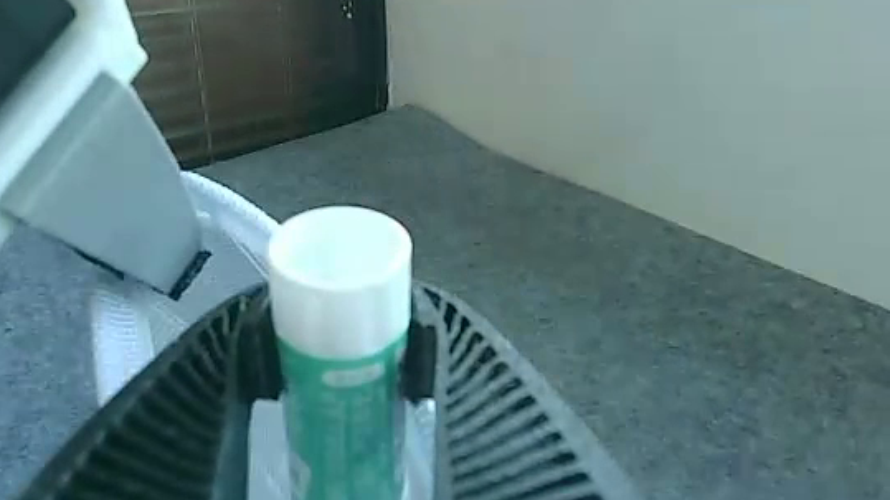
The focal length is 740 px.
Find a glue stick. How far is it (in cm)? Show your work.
Location: (337, 401)
Opposite edges: (284, 382), (400, 382)
Apparent size = 400 - 284 = 116 px
True size: about 1.8 cm
Distance = focal length * true size / apparent size = 740 * 1.8 / 116 = 11.5 cm
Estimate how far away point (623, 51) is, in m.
0.635
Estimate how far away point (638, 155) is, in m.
0.654
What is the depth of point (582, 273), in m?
0.575
